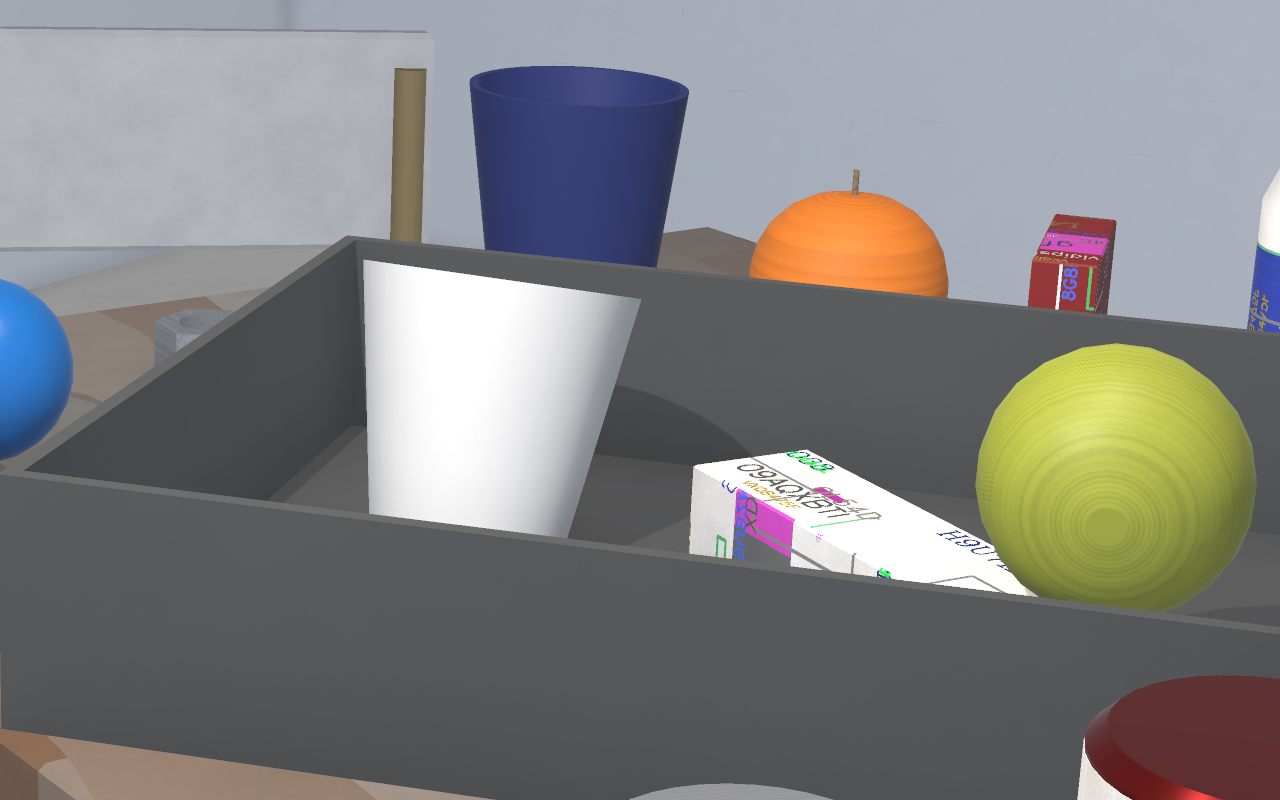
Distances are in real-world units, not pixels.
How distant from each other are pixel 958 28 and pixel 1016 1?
0.367ft

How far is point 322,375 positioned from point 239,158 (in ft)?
4.687

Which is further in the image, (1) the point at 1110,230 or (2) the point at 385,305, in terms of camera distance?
(1) the point at 1110,230

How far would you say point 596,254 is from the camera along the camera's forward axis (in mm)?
1154

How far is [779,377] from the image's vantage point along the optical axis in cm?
101.7

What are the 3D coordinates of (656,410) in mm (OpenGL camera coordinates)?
(6, -4, -1031)

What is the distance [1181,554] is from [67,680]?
30.7cm

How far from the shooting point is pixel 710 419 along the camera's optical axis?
1027 mm

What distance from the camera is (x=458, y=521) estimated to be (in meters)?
0.888

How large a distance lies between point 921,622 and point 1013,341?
295 mm

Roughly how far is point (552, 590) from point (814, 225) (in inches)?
16.69

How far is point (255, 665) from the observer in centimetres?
76.2

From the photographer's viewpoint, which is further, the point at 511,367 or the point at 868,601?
the point at 511,367

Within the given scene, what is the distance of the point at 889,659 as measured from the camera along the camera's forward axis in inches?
28.38

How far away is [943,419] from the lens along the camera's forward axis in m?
1.008

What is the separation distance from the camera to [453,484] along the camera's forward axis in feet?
2.908

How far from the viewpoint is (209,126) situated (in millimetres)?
2399

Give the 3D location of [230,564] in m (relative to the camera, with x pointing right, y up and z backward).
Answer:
(-0.110, -0.044, -0.755)

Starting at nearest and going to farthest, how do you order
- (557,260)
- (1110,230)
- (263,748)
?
(263,748) < (557,260) < (1110,230)

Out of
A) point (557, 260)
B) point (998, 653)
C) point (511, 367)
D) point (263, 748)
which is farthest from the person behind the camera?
point (557, 260)

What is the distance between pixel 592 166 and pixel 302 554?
1.371 ft

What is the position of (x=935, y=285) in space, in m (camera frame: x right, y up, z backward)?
(0.120, 0.046, -1.138)
